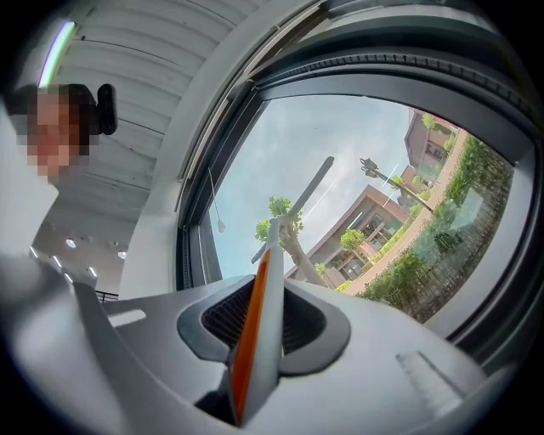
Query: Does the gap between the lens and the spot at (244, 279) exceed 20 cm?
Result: no
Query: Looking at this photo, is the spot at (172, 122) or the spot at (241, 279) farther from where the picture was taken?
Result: Looks like the spot at (172, 122).
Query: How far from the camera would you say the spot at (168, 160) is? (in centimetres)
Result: About 104.3 cm from the camera.
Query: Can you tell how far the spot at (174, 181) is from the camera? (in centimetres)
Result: Roughly 105.4 cm from the viewpoint.
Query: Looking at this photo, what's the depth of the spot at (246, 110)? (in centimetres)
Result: That's 43.7 cm.
